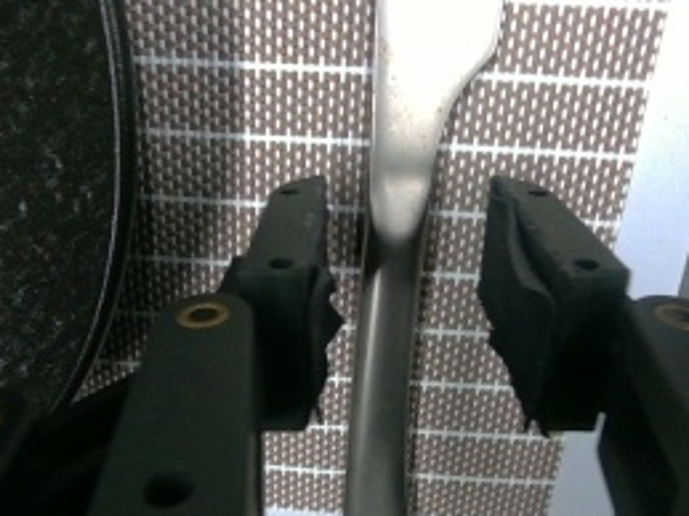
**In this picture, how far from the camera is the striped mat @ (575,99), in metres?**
0.100 metres

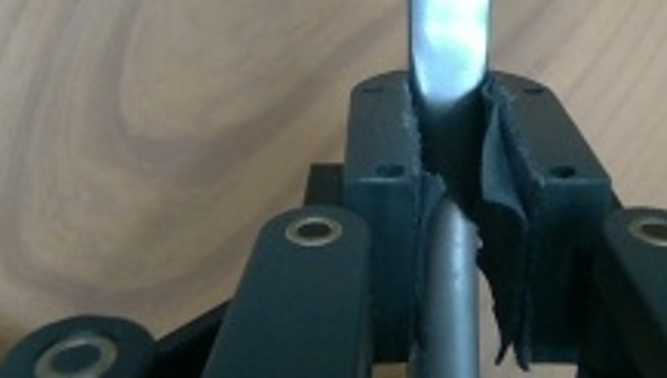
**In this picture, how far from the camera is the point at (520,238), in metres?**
0.077 metres

